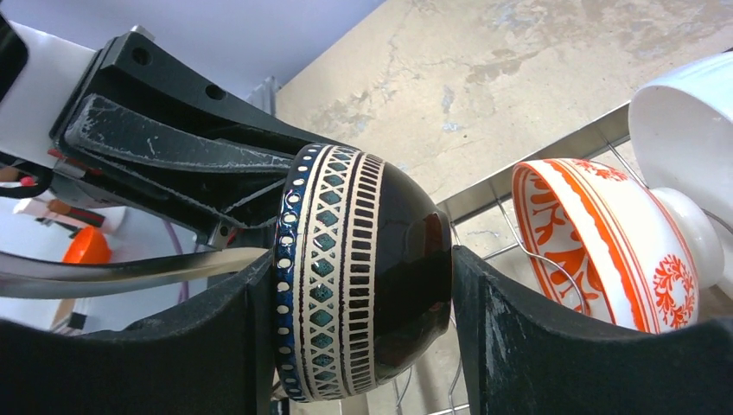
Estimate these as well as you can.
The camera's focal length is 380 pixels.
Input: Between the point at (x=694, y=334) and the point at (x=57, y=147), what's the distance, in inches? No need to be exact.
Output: Approx. 8 inches.
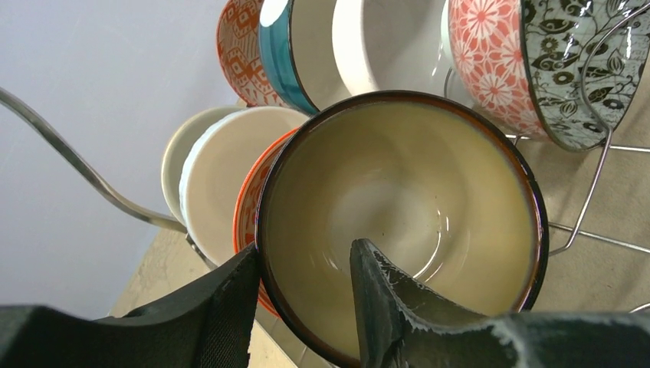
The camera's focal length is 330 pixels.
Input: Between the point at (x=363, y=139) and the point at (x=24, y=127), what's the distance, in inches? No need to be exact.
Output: Approx. 22 inches.
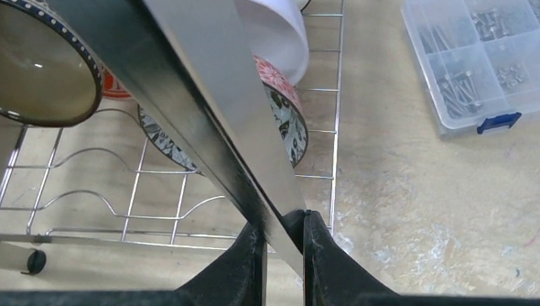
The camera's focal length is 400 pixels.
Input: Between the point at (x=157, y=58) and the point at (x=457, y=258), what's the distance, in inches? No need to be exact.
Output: Approx. 12 inches.
